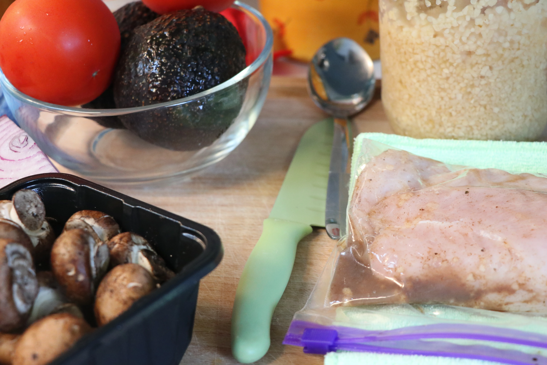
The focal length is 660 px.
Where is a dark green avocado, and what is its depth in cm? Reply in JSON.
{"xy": [180, 76], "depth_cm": 39.5}
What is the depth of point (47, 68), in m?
0.386
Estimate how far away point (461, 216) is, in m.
0.345
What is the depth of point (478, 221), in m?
0.341
